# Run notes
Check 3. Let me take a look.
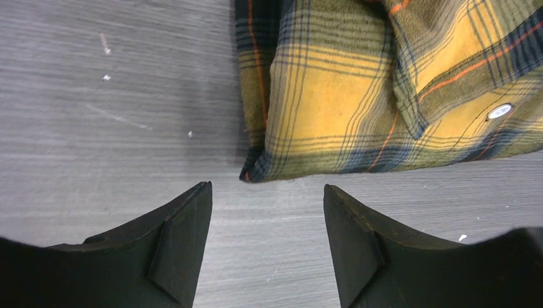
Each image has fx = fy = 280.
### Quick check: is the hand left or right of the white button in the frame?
left

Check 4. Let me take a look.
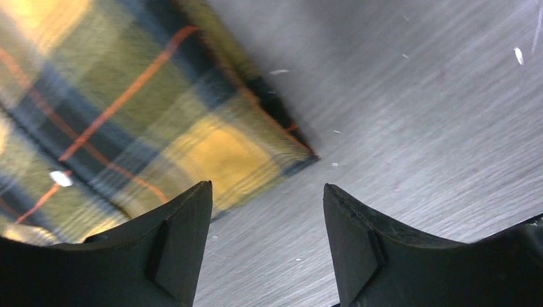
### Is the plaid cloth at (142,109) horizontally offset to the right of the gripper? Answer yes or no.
No

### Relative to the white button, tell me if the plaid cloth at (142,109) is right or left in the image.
right

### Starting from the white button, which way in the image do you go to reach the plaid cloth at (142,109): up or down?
up

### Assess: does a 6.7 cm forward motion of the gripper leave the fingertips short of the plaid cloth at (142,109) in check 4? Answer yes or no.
No

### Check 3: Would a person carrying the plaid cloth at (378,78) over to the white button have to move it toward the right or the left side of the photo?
right

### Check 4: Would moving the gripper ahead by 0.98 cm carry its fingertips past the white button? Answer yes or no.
No

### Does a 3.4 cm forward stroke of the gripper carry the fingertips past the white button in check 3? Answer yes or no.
No

